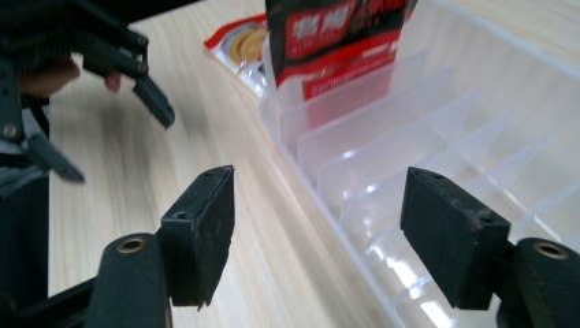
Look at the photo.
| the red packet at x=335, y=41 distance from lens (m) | 0.18 |
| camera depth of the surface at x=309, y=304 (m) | 0.19 |
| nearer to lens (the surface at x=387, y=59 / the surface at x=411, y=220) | surface at x=411, y=220 |
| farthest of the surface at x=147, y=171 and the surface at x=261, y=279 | surface at x=147, y=171 |
